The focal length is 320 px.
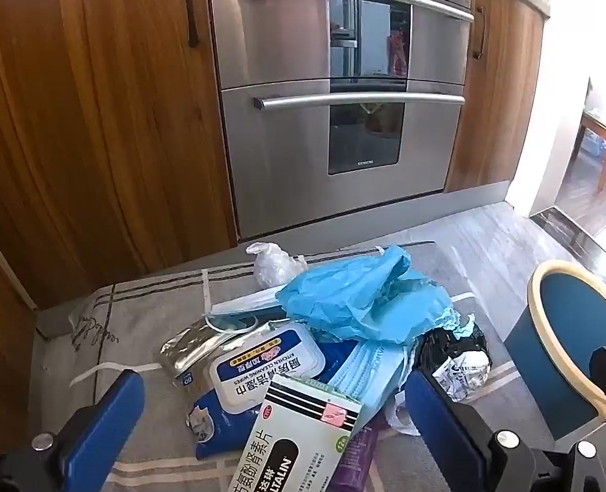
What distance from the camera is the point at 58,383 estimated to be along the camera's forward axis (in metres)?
0.47

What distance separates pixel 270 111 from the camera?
52.7 cm

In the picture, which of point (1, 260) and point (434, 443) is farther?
point (1, 260)

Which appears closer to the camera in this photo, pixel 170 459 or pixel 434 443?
pixel 434 443

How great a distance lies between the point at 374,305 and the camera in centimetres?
25.4

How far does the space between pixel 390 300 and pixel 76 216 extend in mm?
511

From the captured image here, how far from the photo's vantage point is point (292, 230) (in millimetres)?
712

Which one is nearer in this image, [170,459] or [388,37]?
[170,459]

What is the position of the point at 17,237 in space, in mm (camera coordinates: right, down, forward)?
(-498, -35, 409)

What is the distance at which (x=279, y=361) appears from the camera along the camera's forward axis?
0.867 feet

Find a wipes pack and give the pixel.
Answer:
(266, 375)

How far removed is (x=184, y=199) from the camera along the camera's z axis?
1.802 feet

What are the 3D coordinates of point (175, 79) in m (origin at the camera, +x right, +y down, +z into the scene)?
(-0.185, -0.260, 0.420)

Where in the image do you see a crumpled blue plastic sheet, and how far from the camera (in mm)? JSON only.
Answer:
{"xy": [360, 297], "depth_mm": 225}

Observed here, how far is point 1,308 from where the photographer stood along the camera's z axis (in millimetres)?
368

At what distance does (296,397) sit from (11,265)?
58.3cm

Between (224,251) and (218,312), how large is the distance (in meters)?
0.34

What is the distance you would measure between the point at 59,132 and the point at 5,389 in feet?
1.35

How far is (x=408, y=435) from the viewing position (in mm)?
256
